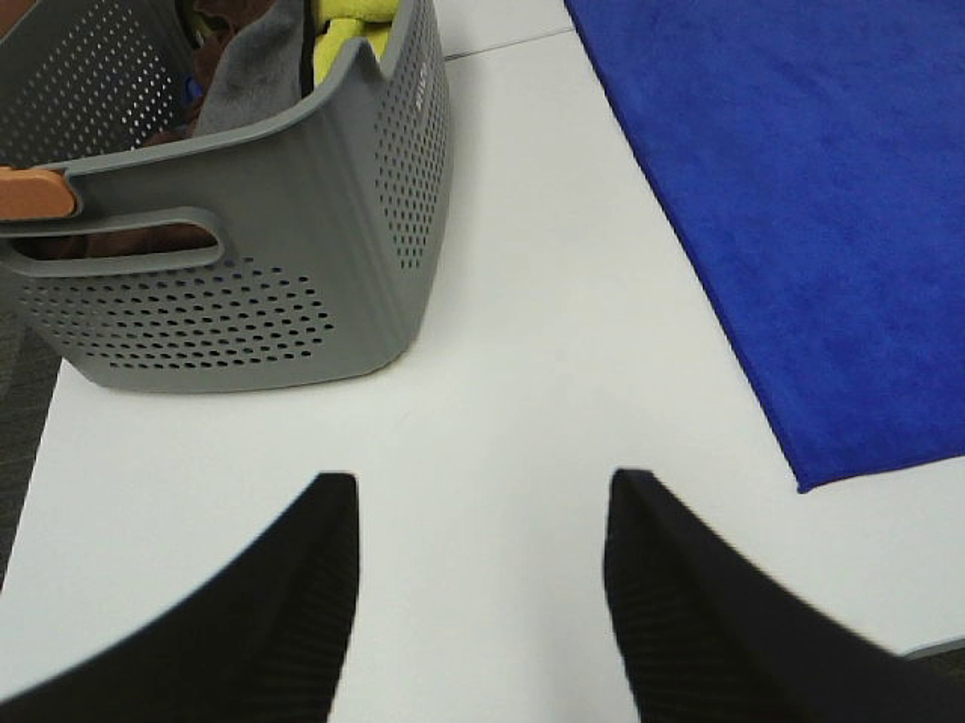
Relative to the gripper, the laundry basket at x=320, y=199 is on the left.
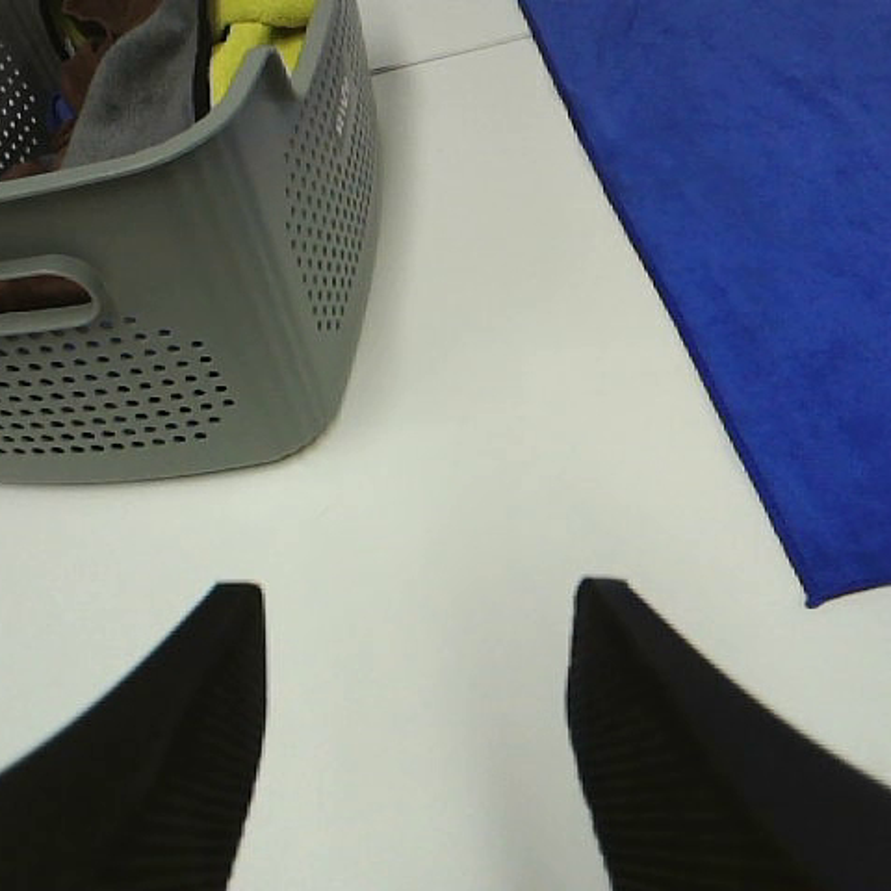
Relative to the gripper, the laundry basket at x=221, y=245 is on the left.
